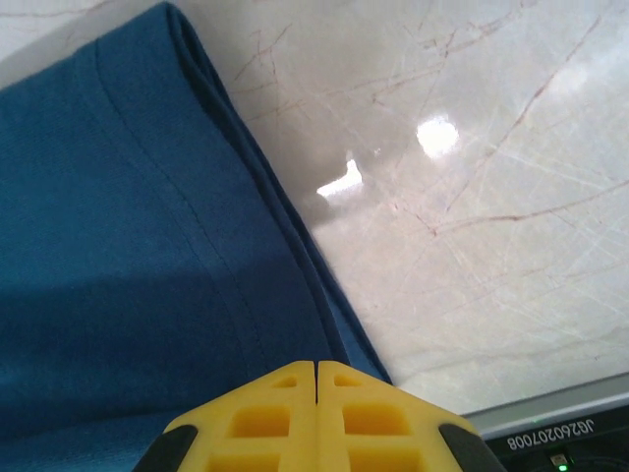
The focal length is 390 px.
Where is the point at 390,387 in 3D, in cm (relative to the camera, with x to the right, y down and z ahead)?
(1.6, 3.0, 7.6)

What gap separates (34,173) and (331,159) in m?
0.086

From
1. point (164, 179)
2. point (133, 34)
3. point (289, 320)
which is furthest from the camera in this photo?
point (289, 320)

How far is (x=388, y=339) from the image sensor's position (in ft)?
0.536

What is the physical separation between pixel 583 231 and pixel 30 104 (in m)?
0.176

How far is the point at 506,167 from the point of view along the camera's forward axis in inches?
4.68

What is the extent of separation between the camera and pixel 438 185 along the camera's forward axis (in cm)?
12.2

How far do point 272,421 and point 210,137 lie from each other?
7.3 cm

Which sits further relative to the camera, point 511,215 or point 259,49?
point 511,215

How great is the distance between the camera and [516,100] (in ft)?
0.352

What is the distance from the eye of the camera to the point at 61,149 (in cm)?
10.6

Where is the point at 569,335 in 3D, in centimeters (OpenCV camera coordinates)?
(11.3, 4.3, 16.7)

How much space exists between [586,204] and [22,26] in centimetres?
17.0

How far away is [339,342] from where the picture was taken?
0.476 feet

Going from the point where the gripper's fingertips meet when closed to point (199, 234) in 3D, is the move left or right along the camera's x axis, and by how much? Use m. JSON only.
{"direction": "left", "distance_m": 0.037}

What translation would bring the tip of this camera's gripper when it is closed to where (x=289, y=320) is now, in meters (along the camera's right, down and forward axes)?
(-0.009, -0.005, 0.049)

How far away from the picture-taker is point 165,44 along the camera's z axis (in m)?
0.092

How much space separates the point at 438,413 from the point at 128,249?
0.106 meters

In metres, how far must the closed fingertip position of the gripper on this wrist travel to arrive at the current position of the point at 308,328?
0.050

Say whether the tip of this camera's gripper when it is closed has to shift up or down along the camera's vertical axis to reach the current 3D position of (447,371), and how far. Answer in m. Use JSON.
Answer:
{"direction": "down", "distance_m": 0.027}

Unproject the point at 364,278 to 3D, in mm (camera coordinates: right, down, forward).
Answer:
(20, 15, 143)

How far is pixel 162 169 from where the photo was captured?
4.34 inches

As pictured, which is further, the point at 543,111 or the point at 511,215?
the point at 511,215

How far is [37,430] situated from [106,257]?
0.318 ft

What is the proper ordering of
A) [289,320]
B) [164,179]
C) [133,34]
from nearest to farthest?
[133,34]
[164,179]
[289,320]

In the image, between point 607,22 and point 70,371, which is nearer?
point 607,22

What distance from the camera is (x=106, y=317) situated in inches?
5.65
